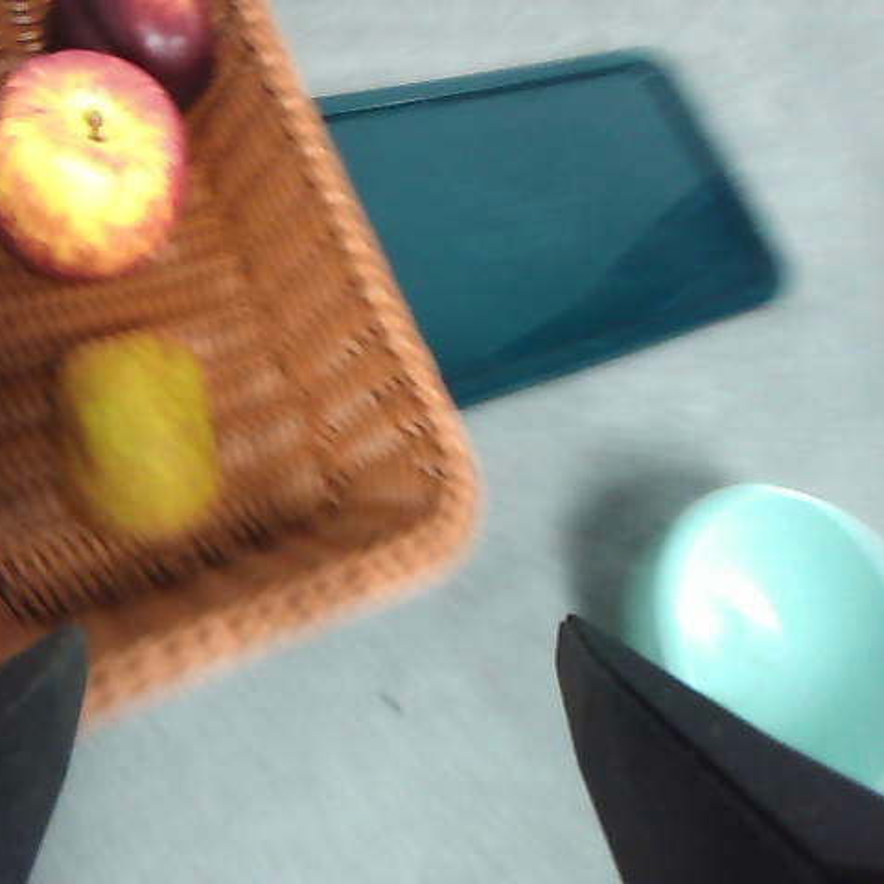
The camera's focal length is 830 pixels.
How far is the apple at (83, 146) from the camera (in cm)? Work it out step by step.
Actual size: about 7.7 cm
Opposite edges: (83, 50), (83, 279)
Size in the image = 279 - 50 = 229 px
Depth = focal length * actual size / size in the image = 830 * 7.7 / 229 = 27.9 cm
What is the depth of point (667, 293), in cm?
43.0
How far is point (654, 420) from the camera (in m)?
0.41
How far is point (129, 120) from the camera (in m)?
0.28
